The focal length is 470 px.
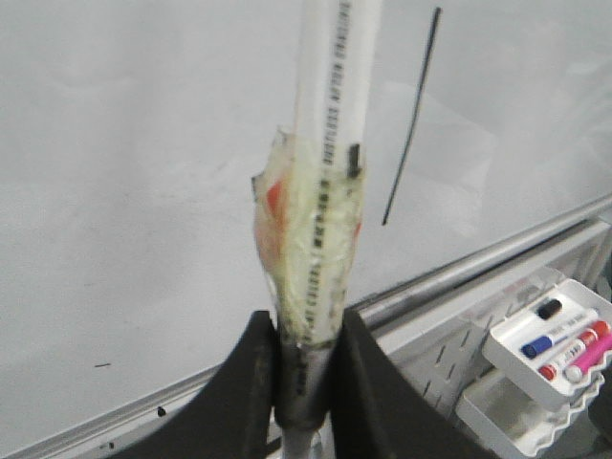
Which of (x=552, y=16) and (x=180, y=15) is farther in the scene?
(x=552, y=16)

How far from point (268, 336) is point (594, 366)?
0.470 meters

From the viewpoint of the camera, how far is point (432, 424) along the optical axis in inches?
2.76

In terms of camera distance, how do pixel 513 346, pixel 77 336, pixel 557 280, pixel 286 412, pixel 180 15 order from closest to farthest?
pixel 286 412
pixel 180 15
pixel 77 336
pixel 513 346
pixel 557 280

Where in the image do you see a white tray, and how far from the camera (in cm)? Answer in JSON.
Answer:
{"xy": [516, 378], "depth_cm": 44.5}

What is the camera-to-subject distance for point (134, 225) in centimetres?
13.5

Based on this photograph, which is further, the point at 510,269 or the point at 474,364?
the point at 474,364

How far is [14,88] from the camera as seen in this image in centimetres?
10.0

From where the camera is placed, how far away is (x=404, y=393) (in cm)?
7.9

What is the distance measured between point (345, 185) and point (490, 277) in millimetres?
324

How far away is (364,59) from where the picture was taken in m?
0.073

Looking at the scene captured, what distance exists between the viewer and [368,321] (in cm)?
25.7

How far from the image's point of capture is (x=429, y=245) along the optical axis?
0.264 m

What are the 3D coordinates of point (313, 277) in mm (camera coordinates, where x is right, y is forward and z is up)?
(1, 84, -12)

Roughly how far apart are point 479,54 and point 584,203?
1.054 feet

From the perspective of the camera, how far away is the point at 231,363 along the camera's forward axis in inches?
3.39

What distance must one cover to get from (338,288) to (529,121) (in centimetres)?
23.8

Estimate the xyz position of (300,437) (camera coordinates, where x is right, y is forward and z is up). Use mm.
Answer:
(-1, 98, -47)
